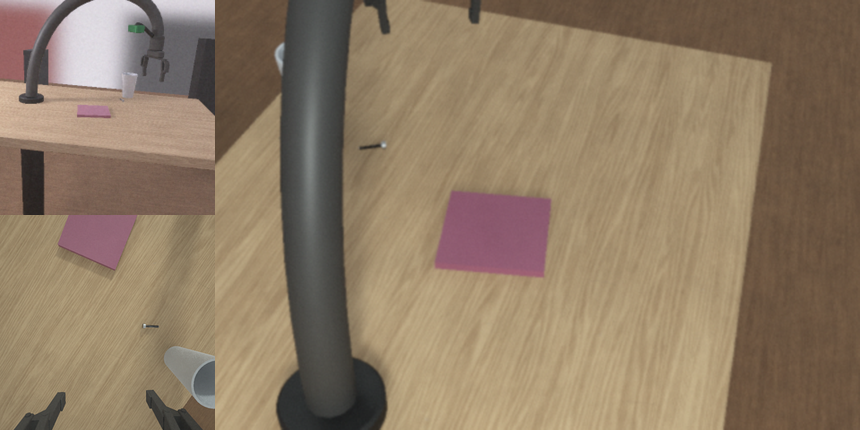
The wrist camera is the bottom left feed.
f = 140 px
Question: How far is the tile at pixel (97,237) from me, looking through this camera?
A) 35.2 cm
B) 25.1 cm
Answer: B)

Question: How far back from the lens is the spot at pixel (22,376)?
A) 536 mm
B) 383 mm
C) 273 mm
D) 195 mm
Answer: C)

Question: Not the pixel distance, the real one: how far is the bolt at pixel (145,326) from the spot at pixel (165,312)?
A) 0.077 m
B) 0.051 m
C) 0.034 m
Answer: B)

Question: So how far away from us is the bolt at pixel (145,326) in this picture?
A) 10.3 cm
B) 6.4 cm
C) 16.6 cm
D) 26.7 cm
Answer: D)

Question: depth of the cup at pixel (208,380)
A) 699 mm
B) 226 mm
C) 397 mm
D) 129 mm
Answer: B)

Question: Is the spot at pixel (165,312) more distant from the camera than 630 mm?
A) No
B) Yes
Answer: A)

